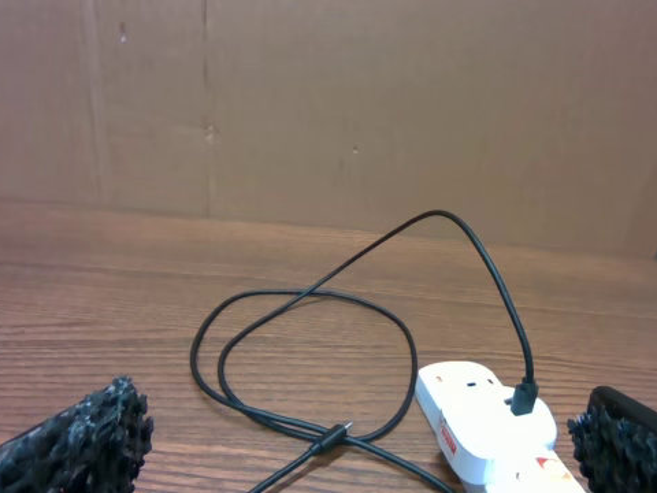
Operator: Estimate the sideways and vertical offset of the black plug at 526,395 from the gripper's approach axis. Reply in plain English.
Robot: To center the black plug at 526,395 on the tool axis, the gripper moves 92 mm to the right and 122 mm down.
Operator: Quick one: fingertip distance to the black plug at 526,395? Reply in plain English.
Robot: From the end effector fingertips to the black plug at 526,395 it is 203 mm.
